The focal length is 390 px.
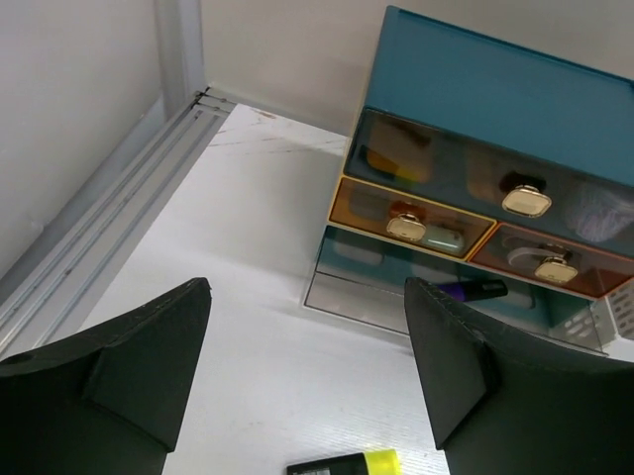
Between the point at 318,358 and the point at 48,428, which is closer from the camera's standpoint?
the point at 48,428

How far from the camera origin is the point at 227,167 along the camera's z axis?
0.572 meters

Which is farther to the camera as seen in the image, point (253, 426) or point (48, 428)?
point (253, 426)

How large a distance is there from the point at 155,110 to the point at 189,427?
0.600 m

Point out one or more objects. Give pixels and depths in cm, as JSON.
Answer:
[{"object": "purple marker", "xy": [475, 289], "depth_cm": 49.6}]

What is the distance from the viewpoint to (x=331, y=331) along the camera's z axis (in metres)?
0.444

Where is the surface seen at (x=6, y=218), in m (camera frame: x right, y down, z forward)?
(-0.362, -0.029, 0.443)

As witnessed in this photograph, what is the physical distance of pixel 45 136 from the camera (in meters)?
0.467

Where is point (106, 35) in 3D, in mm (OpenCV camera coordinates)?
(-291, -284, 523)

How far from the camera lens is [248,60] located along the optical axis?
0.648 meters

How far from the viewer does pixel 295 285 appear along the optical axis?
0.472 metres

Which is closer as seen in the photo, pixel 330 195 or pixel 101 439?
pixel 101 439

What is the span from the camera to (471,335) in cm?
8.6

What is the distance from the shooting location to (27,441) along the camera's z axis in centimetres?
6.0

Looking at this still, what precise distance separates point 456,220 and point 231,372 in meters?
0.277

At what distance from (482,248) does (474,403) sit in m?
0.366

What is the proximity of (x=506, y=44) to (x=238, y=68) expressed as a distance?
422mm

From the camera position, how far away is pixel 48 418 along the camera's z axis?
6.1cm
